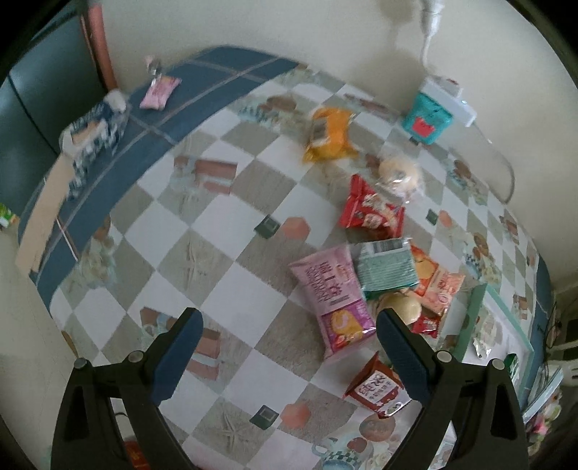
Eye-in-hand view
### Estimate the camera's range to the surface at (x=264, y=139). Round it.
Looks like 29 cm.

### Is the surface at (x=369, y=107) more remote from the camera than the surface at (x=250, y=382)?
yes

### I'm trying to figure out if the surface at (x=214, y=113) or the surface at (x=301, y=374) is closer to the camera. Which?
Pretty sure it's the surface at (x=301, y=374).

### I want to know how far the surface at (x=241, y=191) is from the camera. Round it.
26 cm or so.

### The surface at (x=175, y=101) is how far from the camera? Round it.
Roughly 31 cm.

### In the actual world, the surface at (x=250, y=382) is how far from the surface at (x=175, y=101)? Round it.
It comes to 46 cm.

